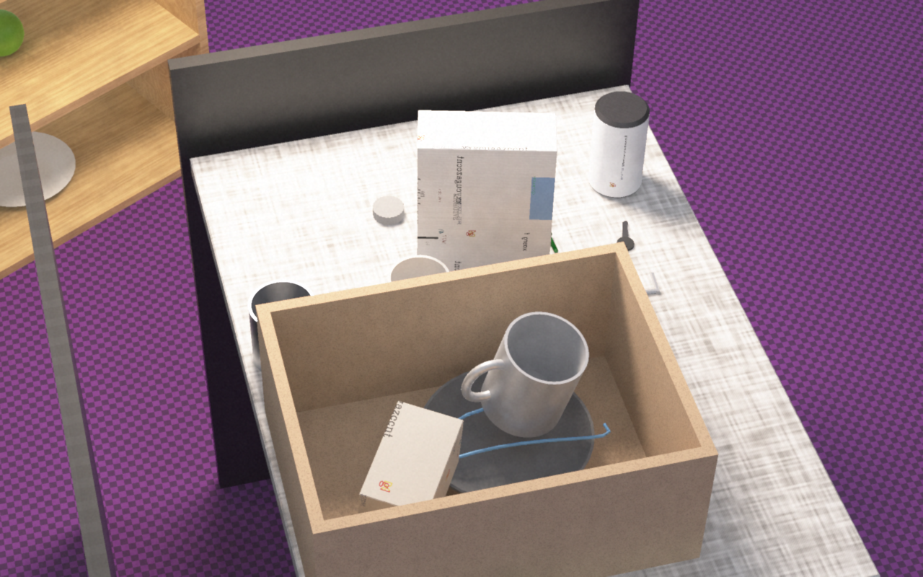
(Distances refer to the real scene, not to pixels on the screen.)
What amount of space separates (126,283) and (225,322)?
1.966ft

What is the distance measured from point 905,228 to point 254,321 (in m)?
1.581

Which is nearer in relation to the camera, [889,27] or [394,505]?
[394,505]

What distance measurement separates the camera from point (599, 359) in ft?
7.064

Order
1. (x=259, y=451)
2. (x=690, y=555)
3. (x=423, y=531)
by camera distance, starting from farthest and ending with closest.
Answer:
(x=259, y=451) → (x=690, y=555) → (x=423, y=531)

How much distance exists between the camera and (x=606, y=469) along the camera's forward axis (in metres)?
1.832

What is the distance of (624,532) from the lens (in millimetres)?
1902

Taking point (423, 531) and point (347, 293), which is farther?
point (347, 293)

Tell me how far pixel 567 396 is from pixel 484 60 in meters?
0.606

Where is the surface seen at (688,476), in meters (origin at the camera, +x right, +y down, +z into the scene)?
(0.221, 0.183, 1.861)

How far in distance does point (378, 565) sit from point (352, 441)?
253 mm

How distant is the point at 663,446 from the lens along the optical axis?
1.984 m

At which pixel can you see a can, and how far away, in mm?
(618, 143), 2272 mm

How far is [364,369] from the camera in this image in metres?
2.069

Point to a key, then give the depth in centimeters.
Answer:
(625, 237), 228.8 centimeters

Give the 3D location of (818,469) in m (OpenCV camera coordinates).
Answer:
(0.384, 0.195, 2.054)

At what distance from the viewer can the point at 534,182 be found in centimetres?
210.6

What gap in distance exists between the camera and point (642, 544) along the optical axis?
192.6cm

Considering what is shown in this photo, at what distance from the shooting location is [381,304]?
78.78 inches
